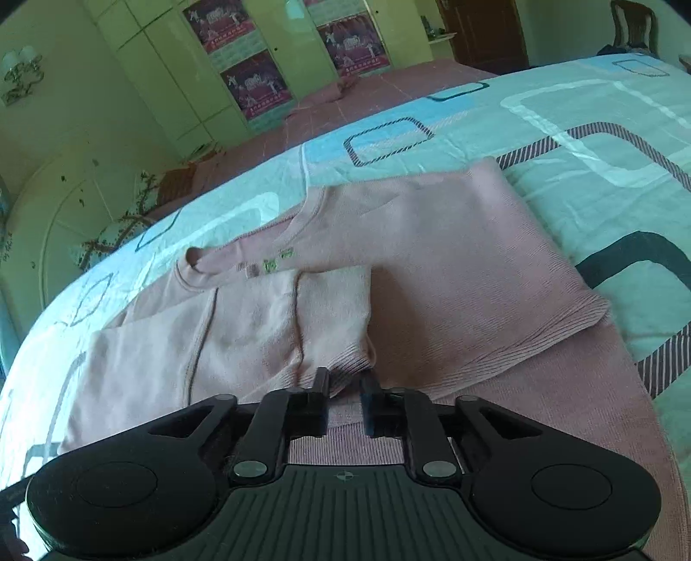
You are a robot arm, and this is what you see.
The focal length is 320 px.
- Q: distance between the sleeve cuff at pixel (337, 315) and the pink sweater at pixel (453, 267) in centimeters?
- 8.3 cm.
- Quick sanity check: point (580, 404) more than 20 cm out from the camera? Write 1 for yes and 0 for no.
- 0
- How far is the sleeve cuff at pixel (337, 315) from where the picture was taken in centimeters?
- 19.6 cm.
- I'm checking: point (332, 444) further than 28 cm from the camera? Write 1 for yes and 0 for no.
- 0
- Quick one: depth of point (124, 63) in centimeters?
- 143.9 cm.
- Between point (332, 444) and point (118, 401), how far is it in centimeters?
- 23.4 cm.
